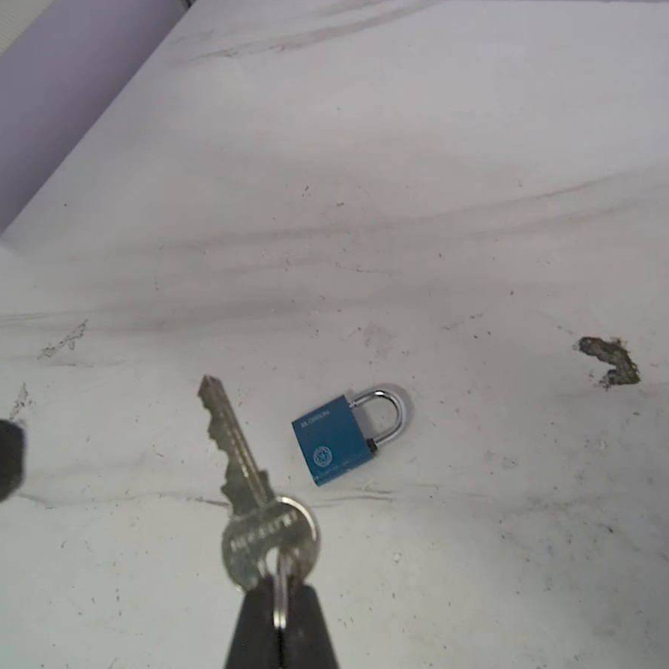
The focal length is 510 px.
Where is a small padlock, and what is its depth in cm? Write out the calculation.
Location: (336, 446)
Edge pixels: (337, 397), (369, 459)
Apparent size = √((369 - 337)² + (459 - 397)²) = 70 px
Physical size ≈ 3.6 cm
Depth = focal length × physical size / apparent size = 510 × 3.6 / 70 = 26.2 cm
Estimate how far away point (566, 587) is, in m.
0.224
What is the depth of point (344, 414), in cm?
28.4
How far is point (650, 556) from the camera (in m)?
0.220
